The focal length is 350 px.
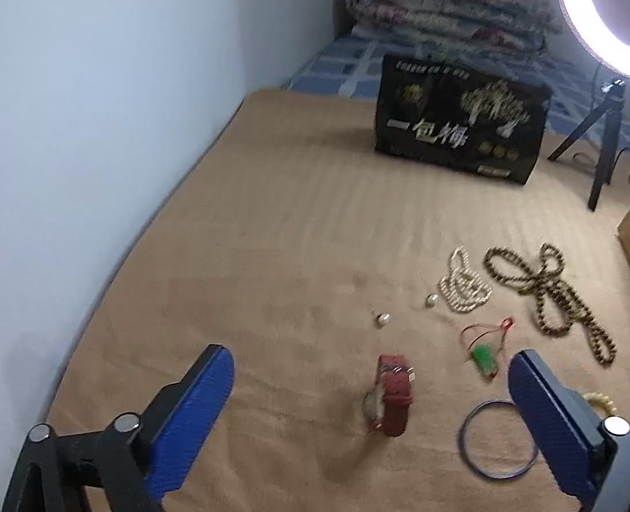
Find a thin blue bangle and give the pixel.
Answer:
[498, 438]

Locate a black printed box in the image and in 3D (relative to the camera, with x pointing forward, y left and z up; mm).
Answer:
(460,121), at (419, -192, 182)

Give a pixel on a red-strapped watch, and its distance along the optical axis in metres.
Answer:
(392, 401), 0.209 metres

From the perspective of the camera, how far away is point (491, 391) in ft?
0.816

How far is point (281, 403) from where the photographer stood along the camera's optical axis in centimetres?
25.9

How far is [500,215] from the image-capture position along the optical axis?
39.2 cm

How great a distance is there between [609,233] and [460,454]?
38.2 centimetres

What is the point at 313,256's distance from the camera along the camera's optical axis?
0.359 meters

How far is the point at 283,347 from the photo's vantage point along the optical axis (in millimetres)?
292

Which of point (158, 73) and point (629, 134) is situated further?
point (629, 134)

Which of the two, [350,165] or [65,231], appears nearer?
[65,231]

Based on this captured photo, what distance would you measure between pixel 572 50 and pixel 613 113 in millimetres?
1351

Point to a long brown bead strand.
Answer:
[549, 292]

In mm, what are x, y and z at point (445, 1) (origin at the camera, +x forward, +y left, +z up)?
(860, -388, 829)

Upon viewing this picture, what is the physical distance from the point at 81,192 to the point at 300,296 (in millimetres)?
252

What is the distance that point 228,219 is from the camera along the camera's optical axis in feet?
1.317

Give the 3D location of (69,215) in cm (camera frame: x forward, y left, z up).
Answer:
(28.8, 24.9, 3.9)

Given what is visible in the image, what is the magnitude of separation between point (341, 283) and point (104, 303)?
255mm

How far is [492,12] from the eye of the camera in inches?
32.69

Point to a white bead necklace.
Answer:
(463, 284)

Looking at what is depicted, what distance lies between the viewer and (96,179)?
0.317m

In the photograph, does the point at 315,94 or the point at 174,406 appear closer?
the point at 174,406
